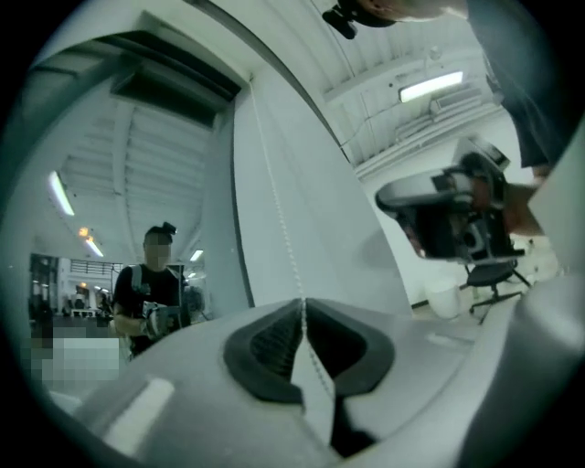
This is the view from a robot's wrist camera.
[request] What's the z-distance of the surface at (249, 277) from the camera?
a. 348 millimetres
b. 664 millimetres
[reply] a. 348 millimetres
[request] How far apart are the surface at (179, 198) and the surface at (235, 118) in real space, point to point?
a. 2181 millimetres
b. 3950 millimetres
c. 7152 millimetres
[reply] a. 2181 millimetres
[request] does the surface at (316, 108) sit further than 2000 millimetres away from the lens
a. No
b. Yes
[reply] a. No
[request] Tell me how far into the scene the surface at (179, 198) sits, measured from the camera.
a. 1926 millimetres
b. 448 millimetres
c. 3992 millimetres
d. 929 millimetres
[reply] a. 1926 millimetres
[request] What's the range from the camera to the surface at (419, 292)?
a. 3699 millimetres
b. 1689 millimetres
[reply] b. 1689 millimetres
